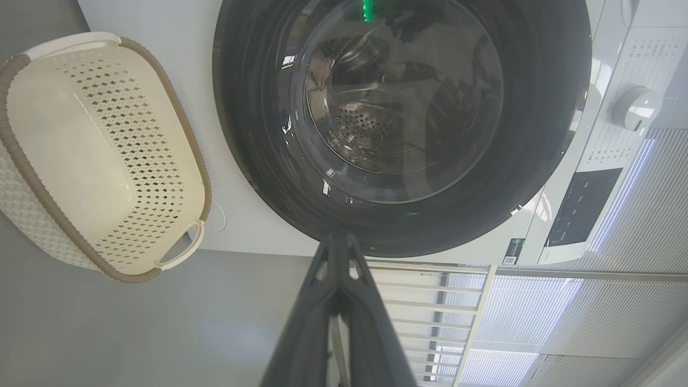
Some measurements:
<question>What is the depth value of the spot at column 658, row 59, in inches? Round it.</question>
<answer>12</answer>
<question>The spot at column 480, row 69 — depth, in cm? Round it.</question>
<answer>34</answer>
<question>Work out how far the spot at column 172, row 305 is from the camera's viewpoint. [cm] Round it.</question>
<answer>57</answer>
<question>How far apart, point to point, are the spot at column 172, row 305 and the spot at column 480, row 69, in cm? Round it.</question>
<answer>68</answer>
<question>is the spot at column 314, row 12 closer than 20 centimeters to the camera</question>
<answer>no</answer>
